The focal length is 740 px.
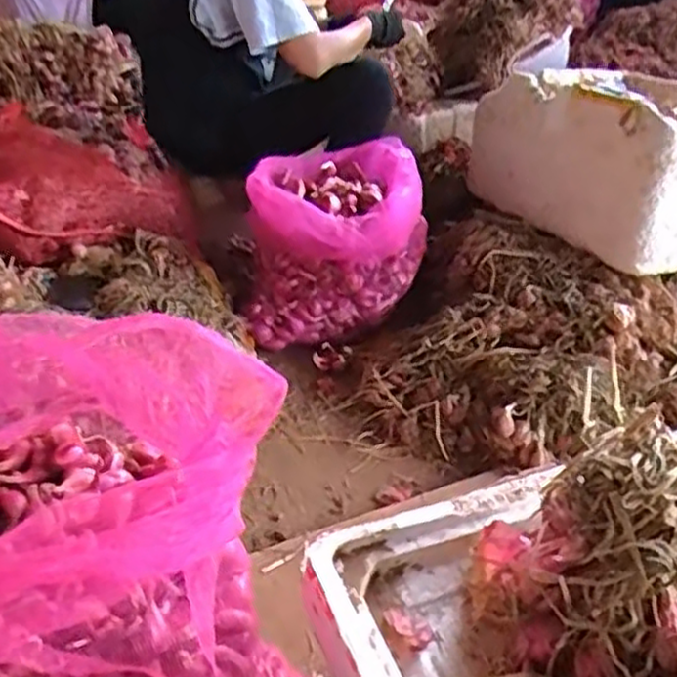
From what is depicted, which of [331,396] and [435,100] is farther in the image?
[435,100]

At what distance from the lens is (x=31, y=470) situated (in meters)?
0.561

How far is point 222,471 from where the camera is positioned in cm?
43.2

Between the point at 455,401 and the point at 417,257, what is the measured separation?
0.307 m

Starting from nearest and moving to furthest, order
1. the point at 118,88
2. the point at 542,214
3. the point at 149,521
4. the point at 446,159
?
the point at 149,521, the point at 542,214, the point at 446,159, the point at 118,88

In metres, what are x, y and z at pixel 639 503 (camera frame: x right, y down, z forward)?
(0.168, 0.092, 0.410)

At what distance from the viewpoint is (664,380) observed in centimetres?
119.5

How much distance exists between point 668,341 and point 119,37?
1647mm

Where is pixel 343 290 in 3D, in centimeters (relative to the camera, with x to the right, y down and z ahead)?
(0.9, -8.6, 132.9)

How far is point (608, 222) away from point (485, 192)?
1.336 ft

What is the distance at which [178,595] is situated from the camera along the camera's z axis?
0.533 meters

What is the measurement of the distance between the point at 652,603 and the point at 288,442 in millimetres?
820

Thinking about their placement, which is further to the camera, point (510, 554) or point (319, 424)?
point (319, 424)

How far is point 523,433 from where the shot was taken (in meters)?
1.134

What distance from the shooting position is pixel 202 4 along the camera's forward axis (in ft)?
4.798

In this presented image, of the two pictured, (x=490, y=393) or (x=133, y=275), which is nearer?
(x=490, y=393)

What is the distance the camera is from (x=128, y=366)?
1.885 ft

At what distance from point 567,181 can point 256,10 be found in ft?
2.244

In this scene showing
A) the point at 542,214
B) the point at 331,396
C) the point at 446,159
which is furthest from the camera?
the point at 446,159

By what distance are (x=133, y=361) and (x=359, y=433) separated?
693mm

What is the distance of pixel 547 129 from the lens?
4.663 feet

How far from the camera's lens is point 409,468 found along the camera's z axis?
119.2cm

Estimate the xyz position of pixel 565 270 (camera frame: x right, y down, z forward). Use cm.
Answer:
(40.7, -12.3, 131.9)
